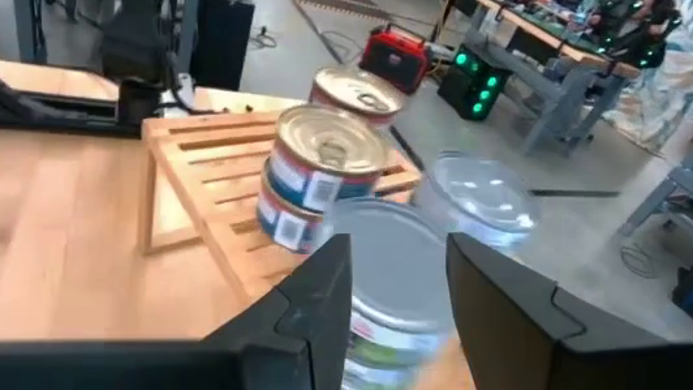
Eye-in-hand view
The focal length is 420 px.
Say the depth of the surface at (315, 114). Measure in feet.
Answer:
1 ft
Checking: how far is the surface at (491, 58) from my camera right now? Measure in feet.
Answer:
12 ft
Find the distance between the surface at (293, 219) and the camera. Measure in feet.
Answer:
1 ft
For my depth test, please say which of the surface at (38, 317) and the surface at (649, 256) is the farther object.
Answer:
the surface at (649, 256)
Is the distance from the camera to the surface at (562, 214) greater than the distance to the surface at (246, 12)? Yes or no?
Answer:
yes
